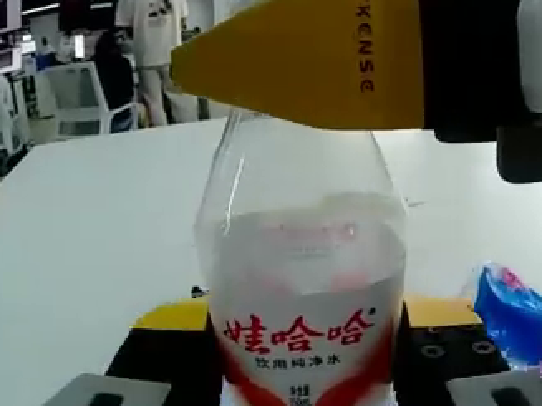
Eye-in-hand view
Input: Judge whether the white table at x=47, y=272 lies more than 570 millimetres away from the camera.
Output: No.
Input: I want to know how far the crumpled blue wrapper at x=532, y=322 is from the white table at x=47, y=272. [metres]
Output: ~0.504 metres.
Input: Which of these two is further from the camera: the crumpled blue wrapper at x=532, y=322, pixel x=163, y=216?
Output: Pixel x=163, y=216.
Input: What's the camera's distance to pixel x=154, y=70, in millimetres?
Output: ~2334 millimetres.
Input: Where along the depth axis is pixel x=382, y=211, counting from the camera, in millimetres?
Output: ~84 millimetres.
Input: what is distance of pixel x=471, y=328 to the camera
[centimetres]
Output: ~7.9 centimetres.
